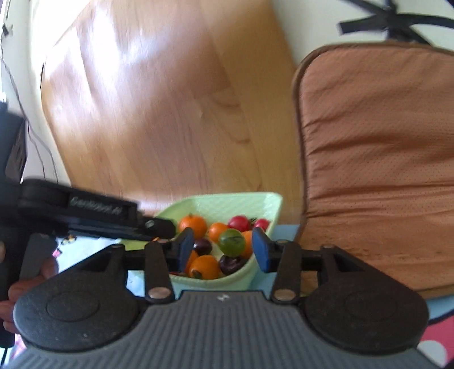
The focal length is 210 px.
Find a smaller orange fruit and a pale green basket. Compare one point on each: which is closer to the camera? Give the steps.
Smaller orange fruit: pixel (205, 267), depth ~ 19.4 cm
Pale green basket: pixel (215, 208), depth ~ 30.9 cm
Depths: 19.4 < 30.9
Closer: smaller orange fruit
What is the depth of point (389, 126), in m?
0.188
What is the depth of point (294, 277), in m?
0.065
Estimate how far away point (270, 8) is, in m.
0.183
